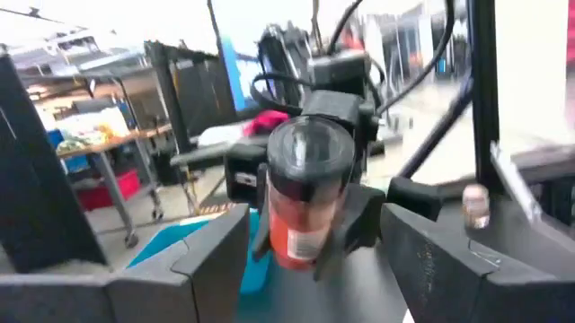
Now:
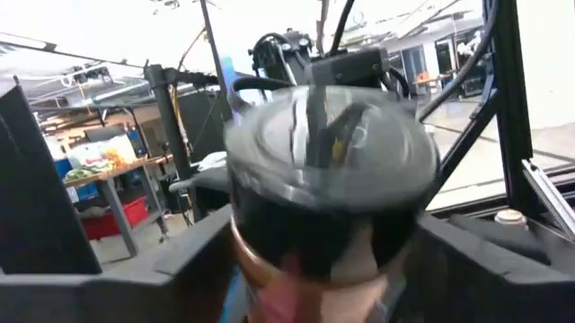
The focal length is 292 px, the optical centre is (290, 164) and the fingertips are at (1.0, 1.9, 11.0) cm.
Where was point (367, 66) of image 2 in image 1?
[355, 68]
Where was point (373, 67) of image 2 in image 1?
[359, 69]
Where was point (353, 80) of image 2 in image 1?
[344, 80]
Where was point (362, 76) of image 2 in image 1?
[350, 77]
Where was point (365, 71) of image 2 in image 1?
[353, 72]
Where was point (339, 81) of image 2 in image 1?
[333, 80]
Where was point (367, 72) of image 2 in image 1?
[355, 73]
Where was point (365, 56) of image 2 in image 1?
[353, 60]
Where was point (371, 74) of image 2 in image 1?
[357, 75]
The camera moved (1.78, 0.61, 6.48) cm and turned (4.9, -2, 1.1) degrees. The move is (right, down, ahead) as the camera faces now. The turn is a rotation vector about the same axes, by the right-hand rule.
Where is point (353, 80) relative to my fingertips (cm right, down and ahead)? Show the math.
Same point in image 1: (344, 80)
Lens distortion: small
Without the rotation = (344, 80) rotated by (-4.9, 2, -1.1) degrees = (352, 105)
Parallax in y = 105 - 80 = 25 px
Pixels from centre = 105 - 164 = -59 px
Depth = (focal length * move down - pixels from centre * move ahead) / parallax = (292 * 0.61 - (-59) * 6.48) / 25 = (178.12 - (-382.32)) / 25 = 560.44 / 25 = 22.4 cm
Right of the camera = (x - centre x) * depth / focal length = (353 - 290) * 22.4 / 292 = 4.8 cm
Down from the camera = (y - centre y) * depth / focal length = (80 - 164) * 22.4 / 292 = -6.4 cm
From the fingertips = (right, down, depth) - fingertips = (4.8, -6.4, 22.4) - (1.0, 1.9, 11.0) = (3.8, -8.3, 11.4) cm
Would closing now pinch that exact spot? no
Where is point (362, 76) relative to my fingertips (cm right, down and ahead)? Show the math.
Same point in image 1: (350, 77)
Lens distortion: small
Without the rotation = (350, 77) rotated by (-4.9, 2, -1.1) degrees = (358, 102)
Parallax in y = 102 - 76 = 26 px
Pixels from centre = 102 - 164 = -62 px
Depth = (focal length * move down - pixels from centre * move ahead) / parallax = (292 * 0.61 - (-62) * 6.48) / 26 = (178.12 - (-401.76)) / 26 = 579.88 / 26 = 22.3 cm
Right of the camera = (x - centre x) * depth / focal length = (362 - 290) * 22.3 / 292 = 5.5 cm
Down from the camera = (y - centre y) * depth / focal length = (76 - 164) * 22.3 / 292 = -6.7 cm
From the fingertips = (right, down, depth) - fingertips = (5.5, -6.7, 22.3) - (1.0, 1.9, 11.0) = (4.5, -8.6, 11.3) cm
Would closing now pinch that exact spot? no
